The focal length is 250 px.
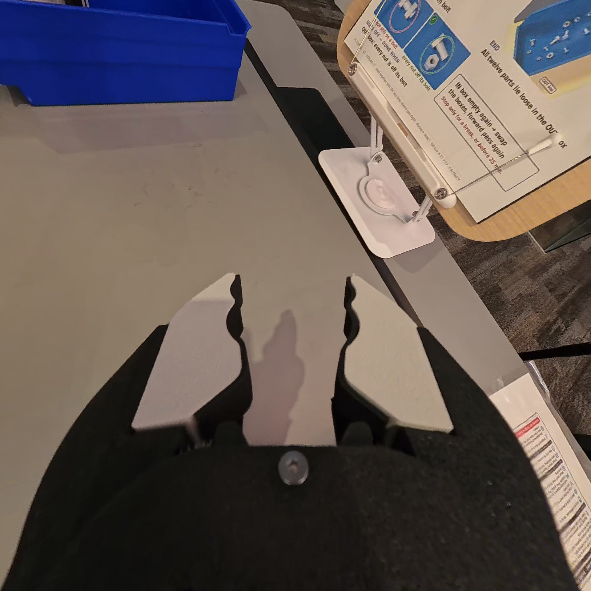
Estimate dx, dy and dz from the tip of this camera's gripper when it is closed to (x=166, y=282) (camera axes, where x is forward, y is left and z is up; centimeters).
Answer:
(13.6, 14.4, 0.5)

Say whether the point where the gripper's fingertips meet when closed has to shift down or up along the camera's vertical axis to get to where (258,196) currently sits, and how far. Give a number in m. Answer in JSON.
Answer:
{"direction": "up", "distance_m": 0.135}

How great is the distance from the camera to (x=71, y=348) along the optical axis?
0.230 metres

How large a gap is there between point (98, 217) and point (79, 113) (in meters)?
0.161

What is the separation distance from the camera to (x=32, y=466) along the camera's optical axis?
0.642 ft

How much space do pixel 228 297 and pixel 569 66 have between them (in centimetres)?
33.5

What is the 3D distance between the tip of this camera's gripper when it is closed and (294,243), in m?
0.222

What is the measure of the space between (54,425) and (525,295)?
236.0cm

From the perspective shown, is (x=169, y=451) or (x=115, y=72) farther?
(x=115, y=72)

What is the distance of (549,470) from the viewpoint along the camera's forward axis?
354mm

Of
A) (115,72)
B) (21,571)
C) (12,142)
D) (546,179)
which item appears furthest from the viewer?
(115,72)

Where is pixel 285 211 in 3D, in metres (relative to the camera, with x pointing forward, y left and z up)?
(0.370, 0.015, 0.125)

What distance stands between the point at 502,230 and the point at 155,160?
42.2cm

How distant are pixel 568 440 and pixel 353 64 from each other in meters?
0.625

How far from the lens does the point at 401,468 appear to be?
0.049 metres

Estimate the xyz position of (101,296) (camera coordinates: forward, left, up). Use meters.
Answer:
(0.254, 0.198, -0.001)

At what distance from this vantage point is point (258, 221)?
0.349 metres

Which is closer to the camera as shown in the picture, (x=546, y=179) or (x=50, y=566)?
(x=50, y=566)

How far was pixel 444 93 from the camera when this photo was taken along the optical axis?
261 mm

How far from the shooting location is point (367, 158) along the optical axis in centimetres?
47.6

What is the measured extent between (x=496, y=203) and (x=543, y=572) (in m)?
0.301

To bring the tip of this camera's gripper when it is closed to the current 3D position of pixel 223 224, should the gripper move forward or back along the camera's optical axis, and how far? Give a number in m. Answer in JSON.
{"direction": "forward", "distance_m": 0.185}

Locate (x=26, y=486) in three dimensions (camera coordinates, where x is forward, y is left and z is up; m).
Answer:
(0.191, 0.207, -0.147)

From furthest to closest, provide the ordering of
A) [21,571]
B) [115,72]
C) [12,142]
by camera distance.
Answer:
[115,72]
[12,142]
[21,571]

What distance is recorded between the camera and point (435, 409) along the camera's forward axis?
0.064 metres

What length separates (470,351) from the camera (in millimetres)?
390

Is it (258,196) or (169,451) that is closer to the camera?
(169,451)
